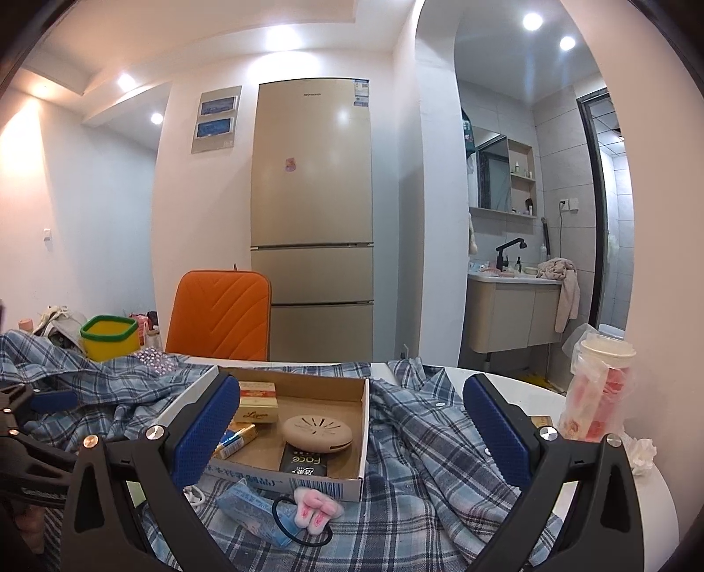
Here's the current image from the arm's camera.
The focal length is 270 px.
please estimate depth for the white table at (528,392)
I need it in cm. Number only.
37.7

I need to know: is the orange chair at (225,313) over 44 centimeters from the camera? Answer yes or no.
yes

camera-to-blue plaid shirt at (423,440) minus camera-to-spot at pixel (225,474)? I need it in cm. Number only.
5.5

